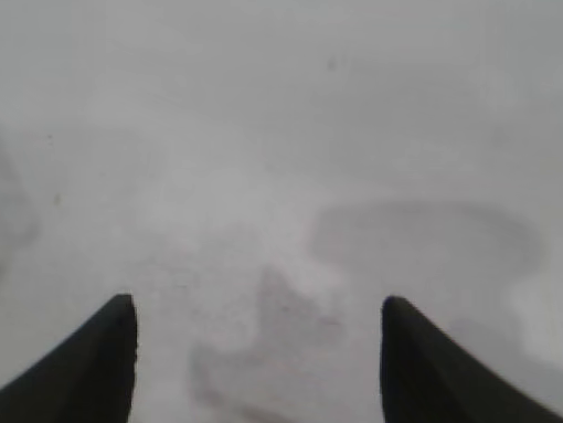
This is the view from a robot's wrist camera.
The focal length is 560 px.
Depth reading at the surface at <554, 314>?
Answer: That's 0.240 meters.
What is the depth value of the surface at <356, 238>?
Answer: 0.264 meters from the camera.
In three-dimensional space, how far apart are the surface at <554, 314> and the surface at <219, 293>?
Answer: Close to 0.146 meters.
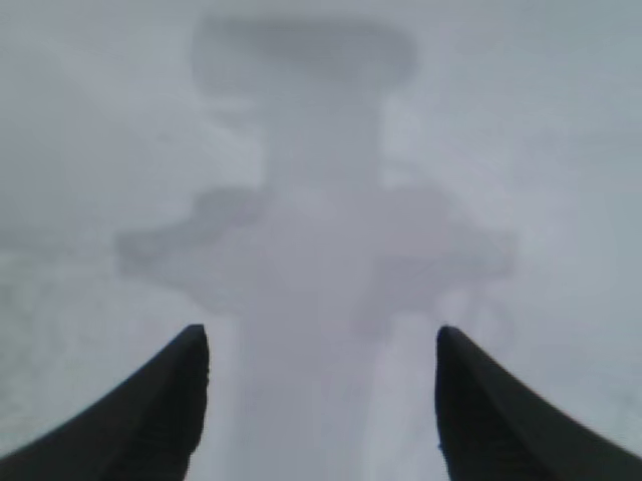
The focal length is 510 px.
Depth reading at the surface at <592, 248>?
Answer: That's 0.252 meters.
What is the depth value of the surface at <245, 14>?
Answer: 0.224 meters from the camera.
In three-dimensional space, how far apart are the surface at <307, 78> and the surface at <592, 248>?
Answer: Close to 0.159 meters.
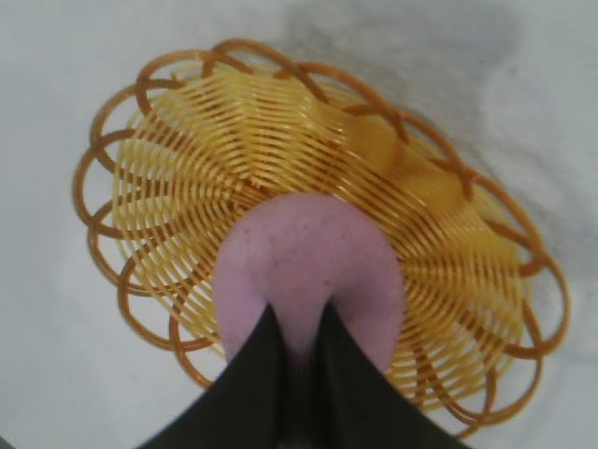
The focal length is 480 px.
Depth reading at the surface at <517, 220>?
Answer: That's 0.207 meters.
What is the depth value of the surface at <78, 72>?
Answer: 0.235 meters from the camera.
In three-dimensional space, how far apart are the surface at <78, 72> and the surface at <242, 44>?
Answer: Close to 0.086 meters.
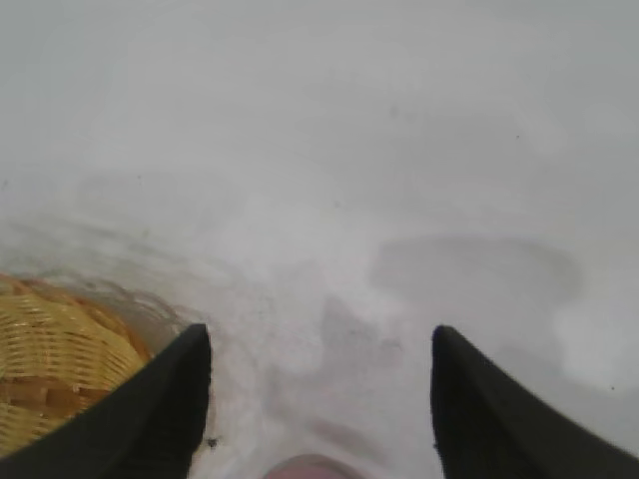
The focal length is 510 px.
Depth reading at the surface at <402, 109>?
Answer: That's 0.279 meters.
What is the depth value of the surface at <107, 48>?
Answer: 0.348 meters from the camera.
In three-dimensional space, how far apart are the surface at <66, 219> and the surface at <353, 228>?
Answer: Close to 0.190 meters.
